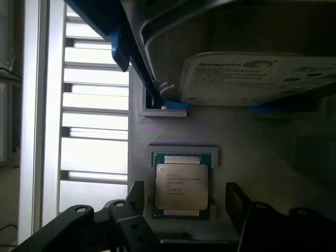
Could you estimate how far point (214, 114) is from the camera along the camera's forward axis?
6.87 inches

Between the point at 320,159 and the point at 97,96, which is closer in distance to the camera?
the point at 320,159

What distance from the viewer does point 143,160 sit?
177mm

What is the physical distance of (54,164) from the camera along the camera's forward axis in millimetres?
188

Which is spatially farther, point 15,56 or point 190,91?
point 15,56

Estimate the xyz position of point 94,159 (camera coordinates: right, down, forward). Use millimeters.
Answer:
(-67, 28, 187)

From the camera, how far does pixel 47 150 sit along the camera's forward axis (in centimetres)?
18.8

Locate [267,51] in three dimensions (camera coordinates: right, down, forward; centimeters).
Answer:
(2.5, -2.0, 5.2)

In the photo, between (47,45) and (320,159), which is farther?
(47,45)

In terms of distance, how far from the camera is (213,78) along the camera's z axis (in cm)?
7.9

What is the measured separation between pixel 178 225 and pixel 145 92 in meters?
0.119

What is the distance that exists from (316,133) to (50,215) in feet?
0.810

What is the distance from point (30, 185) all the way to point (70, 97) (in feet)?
0.290

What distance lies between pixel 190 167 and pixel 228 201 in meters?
0.039

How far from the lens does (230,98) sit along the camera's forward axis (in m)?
0.127

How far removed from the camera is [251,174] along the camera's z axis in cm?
17.6

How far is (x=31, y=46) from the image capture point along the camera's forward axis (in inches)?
7.18
